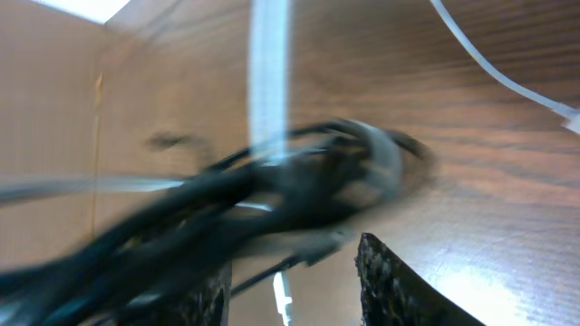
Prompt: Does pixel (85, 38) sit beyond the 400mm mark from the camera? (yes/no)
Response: Yes

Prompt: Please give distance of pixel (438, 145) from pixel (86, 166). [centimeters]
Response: About 77.5cm apart.

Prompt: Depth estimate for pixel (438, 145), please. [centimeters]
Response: About 20.9cm from the camera.

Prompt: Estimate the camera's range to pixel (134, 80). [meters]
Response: 0.579m.

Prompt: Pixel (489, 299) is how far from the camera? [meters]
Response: Depth: 0.185m.

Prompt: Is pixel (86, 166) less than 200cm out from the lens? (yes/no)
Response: Yes

